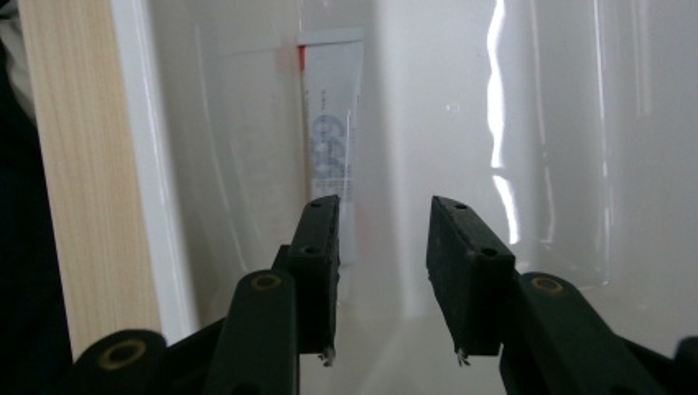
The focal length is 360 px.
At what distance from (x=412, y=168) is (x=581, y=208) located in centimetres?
9.5

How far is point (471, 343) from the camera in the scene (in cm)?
7.4

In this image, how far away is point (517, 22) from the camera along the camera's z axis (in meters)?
0.186

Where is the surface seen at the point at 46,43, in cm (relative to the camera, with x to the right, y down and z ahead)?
(-16.7, -8.5, 19.7)

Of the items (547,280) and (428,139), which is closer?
(547,280)

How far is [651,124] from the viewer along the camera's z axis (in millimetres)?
188

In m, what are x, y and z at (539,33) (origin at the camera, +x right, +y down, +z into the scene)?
(0.100, -0.086, 0.186)

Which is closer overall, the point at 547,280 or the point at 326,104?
the point at 547,280

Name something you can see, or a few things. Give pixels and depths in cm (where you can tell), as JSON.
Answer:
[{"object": "bin wall", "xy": [231, 165]}, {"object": "tube", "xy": [335, 148], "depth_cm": 19.0}]

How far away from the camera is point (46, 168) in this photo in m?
0.202

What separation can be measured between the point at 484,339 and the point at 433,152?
13.2cm

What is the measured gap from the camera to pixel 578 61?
0.611 ft

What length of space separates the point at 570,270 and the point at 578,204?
0.037m

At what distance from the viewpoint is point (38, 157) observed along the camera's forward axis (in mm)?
269

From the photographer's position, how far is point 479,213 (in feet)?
0.640

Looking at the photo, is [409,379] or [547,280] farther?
[409,379]

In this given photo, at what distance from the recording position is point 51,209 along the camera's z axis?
204mm

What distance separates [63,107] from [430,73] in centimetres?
20.4
